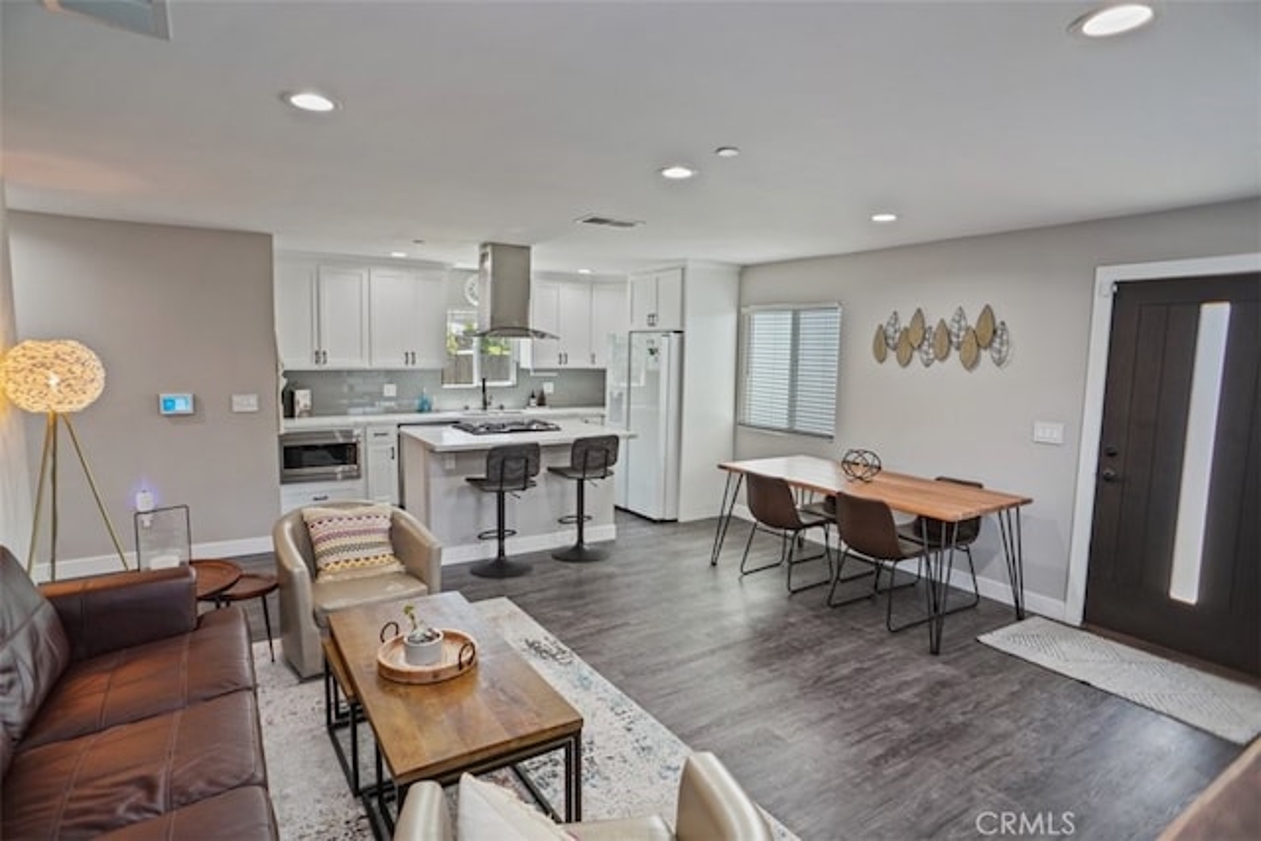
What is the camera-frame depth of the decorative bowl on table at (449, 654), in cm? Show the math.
Opposite edges: (376, 664), (477, 651)
Physical size across the view ≈ 34.8 cm
Size in pixels = √((477 - 376)² + (664 - 651)²) = 102 px
Focal length ≈ 680 px
Depth = focal length × physical size / size in pixels = 680 × 34.8 / 102 = 232.0 cm
